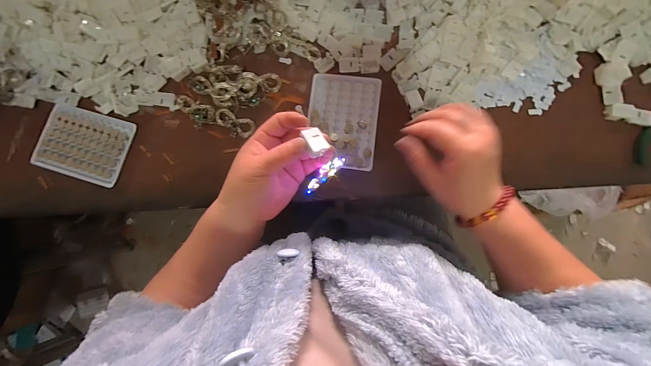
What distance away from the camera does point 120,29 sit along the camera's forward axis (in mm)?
386

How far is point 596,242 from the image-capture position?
3.393ft

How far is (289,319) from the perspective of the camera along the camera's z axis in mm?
196

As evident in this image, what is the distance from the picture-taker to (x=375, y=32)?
1.274 ft

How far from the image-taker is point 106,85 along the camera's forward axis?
39.8 cm

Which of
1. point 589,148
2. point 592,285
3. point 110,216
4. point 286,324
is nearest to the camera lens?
point 286,324

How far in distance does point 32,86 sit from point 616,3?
0.811 meters

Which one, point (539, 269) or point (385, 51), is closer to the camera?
point (539, 269)

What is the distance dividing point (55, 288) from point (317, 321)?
1350 millimetres

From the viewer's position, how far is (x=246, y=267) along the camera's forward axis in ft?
0.833

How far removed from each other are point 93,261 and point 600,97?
5.214 feet

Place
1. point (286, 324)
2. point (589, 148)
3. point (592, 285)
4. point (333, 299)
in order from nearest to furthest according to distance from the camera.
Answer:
1. point (286, 324)
2. point (333, 299)
3. point (592, 285)
4. point (589, 148)

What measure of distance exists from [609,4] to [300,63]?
0.406 metres

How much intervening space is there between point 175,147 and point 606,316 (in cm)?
50.8

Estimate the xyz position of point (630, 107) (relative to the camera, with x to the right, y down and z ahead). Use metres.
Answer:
(0.391, -0.097, 0.354)

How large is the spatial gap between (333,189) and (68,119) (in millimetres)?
391

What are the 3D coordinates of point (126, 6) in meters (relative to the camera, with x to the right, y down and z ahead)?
(-0.281, -0.249, 0.390)

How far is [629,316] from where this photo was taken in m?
0.235

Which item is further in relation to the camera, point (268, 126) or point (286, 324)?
point (268, 126)

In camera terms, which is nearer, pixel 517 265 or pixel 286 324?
pixel 286 324

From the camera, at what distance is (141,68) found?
15.91 inches

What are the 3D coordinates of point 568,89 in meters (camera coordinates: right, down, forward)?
(0.326, -0.125, 0.370)

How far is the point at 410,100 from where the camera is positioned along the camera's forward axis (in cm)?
37.3
